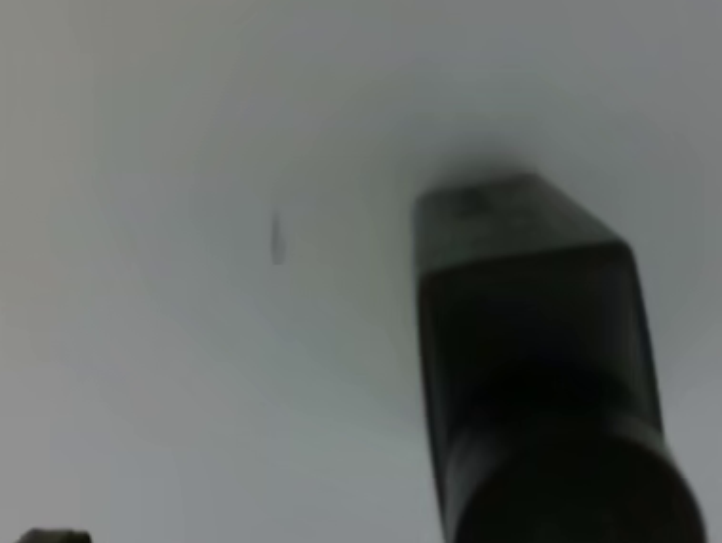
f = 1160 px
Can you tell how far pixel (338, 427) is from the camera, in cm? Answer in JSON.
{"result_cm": 27.1}
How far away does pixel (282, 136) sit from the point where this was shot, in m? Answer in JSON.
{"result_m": 0.259}
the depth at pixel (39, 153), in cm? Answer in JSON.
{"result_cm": 26.1}
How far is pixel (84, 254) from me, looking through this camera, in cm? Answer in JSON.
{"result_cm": 26.5}
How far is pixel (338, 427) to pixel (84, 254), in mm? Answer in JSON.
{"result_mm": 70}
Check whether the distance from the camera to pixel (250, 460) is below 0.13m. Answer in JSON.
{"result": false}
